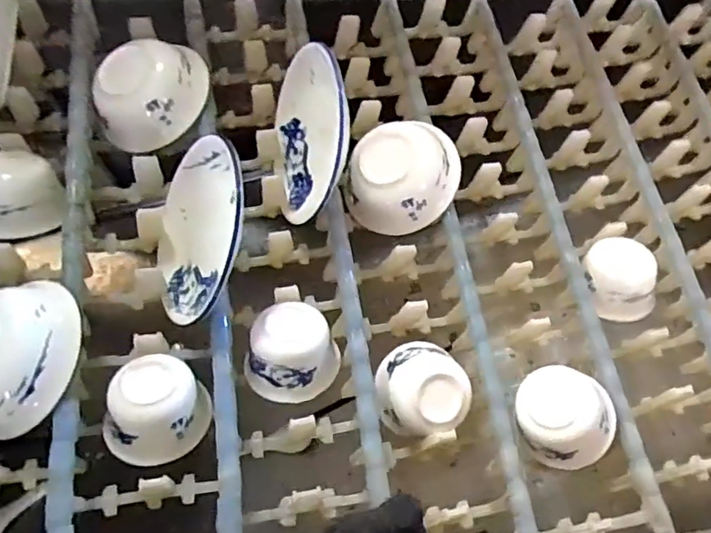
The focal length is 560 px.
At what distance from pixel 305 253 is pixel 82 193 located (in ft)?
0.628

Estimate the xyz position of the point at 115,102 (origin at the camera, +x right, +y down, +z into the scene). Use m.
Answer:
(-0.208, -0.142, 0.501)

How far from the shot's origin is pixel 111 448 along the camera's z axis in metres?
0.423

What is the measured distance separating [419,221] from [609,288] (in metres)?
0.180

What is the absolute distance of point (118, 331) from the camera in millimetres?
470

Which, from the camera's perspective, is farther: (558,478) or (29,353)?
(558,478)

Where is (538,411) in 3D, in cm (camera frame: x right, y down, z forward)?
(13.7, 10.8, 40.9)

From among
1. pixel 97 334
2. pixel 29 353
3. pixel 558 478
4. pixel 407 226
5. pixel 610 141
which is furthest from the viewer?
pixel 558 478

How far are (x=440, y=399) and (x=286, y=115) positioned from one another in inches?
11.94

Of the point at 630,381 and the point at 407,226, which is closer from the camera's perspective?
the point at 407,226

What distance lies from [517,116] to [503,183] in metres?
0.069

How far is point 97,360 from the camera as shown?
446 mm

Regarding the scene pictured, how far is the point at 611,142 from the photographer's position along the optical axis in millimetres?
568

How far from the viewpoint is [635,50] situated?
643 millimetres

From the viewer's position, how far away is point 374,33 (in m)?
0.636

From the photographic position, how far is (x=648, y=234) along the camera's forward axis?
1.724ft

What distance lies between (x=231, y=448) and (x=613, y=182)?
17.68 inches

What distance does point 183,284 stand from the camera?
480 millimetres

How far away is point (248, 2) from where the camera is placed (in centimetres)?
58.4

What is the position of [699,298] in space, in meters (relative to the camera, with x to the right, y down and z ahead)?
(0.308, 0.029, 0.479)

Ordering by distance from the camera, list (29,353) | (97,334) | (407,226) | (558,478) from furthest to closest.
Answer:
(558,478), (407,226), (97,334), (29,353)

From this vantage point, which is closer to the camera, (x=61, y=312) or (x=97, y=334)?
(x=61, y=312)

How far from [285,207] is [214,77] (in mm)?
176
